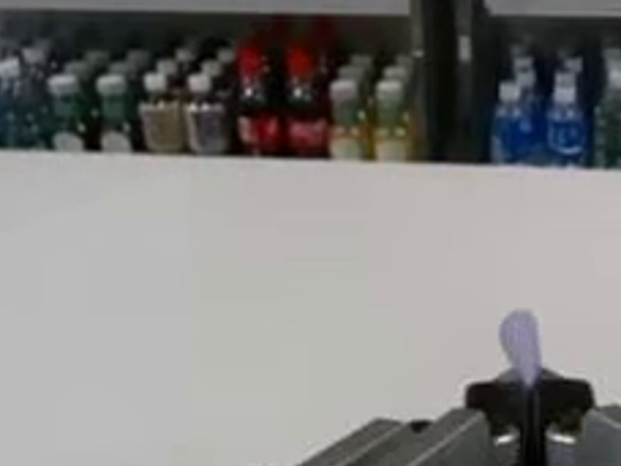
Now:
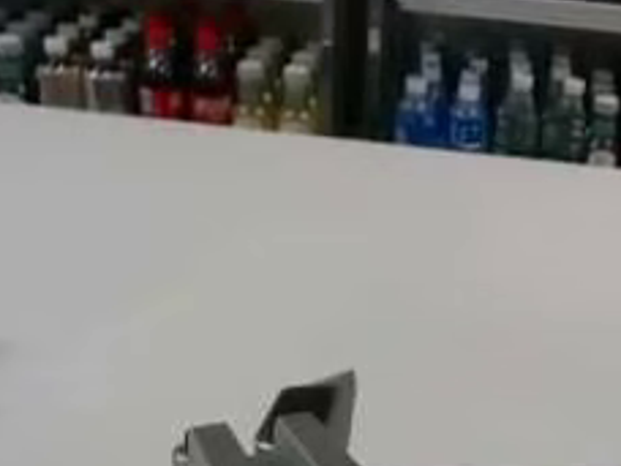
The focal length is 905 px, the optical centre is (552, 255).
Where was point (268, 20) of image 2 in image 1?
[360, 36]
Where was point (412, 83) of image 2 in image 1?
[506, 89]
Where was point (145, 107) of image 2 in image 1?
[243, 136]
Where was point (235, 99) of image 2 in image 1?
[330, 120]
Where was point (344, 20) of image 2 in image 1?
[433, 31]
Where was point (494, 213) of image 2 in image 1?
[606, 237]
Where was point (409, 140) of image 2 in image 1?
[504, 149]
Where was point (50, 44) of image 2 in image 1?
[150, 81]
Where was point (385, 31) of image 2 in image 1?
[475, 38]
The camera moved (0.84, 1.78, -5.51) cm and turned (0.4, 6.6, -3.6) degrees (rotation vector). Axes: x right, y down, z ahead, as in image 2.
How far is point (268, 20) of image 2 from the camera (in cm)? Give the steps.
Same point in image 1: (360, 36)
Lens distortion: small
Corrected for the turn = (360, 36) rotated by (-0.4, -6.6, 3.6) degrees = (263, 21)
Shift in x = 263 - 268 = -5 px, too small to triangulate
Depth by eye ≈ 152.1 cm
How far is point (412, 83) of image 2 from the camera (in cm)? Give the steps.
Same point in image 1: (506, 89)
Lens distortion: small
Corrected for the turn = (506, 89) rotated by (-0.4, -6.6, 3.6) degrees = (411, 88)
Shift in y = 88 - 83 = 5 px, too small to triangulate
Depth by eye ≈ 139.9 cm
